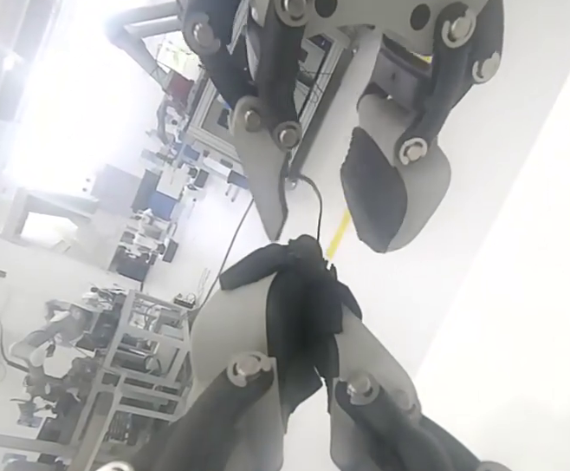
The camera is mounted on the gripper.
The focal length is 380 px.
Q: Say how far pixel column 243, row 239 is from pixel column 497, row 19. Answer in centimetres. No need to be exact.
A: 390 centimetres
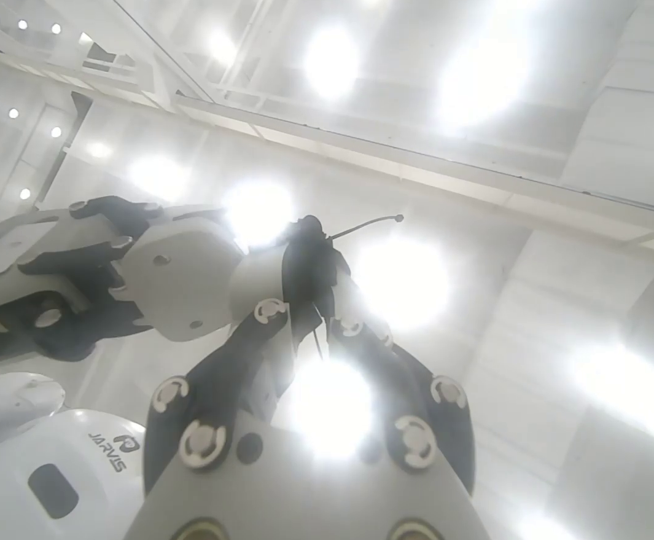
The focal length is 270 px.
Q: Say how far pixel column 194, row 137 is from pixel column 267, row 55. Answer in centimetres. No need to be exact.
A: 129 centimetres
